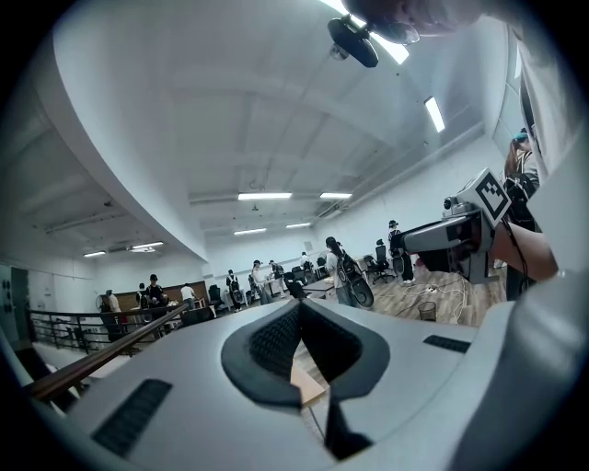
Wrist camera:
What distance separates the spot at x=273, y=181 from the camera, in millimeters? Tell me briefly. From the viewpoint of this photo, the spot at x=273, y=181 is 3839mm away.
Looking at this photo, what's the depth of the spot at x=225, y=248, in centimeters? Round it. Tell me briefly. The camera is separated from the spot at x=225, y=248 by 551cm.
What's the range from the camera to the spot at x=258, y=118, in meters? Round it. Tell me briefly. The distance from the camera to the spot at x=258, y=118 is 1.93m.
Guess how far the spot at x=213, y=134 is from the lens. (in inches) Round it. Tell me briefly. In camera coordinates, the spot at x=213, y=134 has a depth of 76in.
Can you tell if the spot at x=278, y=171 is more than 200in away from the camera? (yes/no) no
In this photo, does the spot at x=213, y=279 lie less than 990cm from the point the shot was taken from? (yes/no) yes
